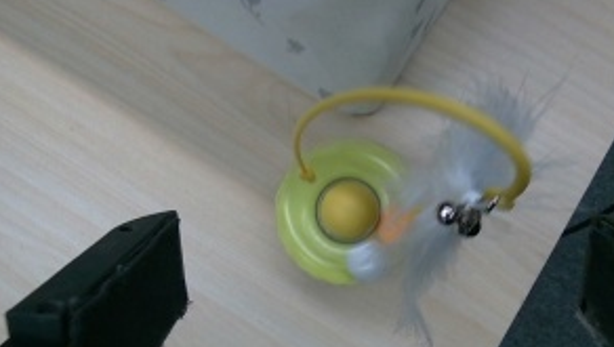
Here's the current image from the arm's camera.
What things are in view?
There is a green and yellow toy with feathers and bells, a pale patterned object, a light wooden surface, and black gripper fingers.

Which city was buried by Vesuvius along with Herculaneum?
Pompeii was buried along with Herculaneum when Vesuvius erupted in 79 AD.

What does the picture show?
A round green toy with a yellow center, a curved yellow arm, feathers and small metal bells sits on a light wooden surface between dark gripper fingers.

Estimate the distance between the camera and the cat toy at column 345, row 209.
9.8 inches

